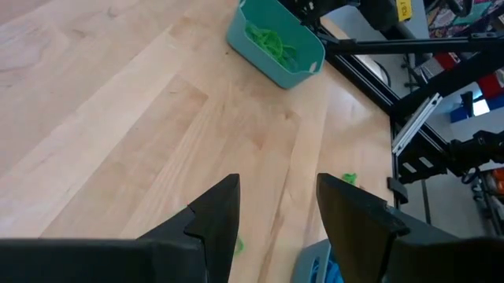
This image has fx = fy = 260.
In the wrist view, the vertical jog that puts the tool tip in line with the teal basket at (263, 12) is 12 cm up.
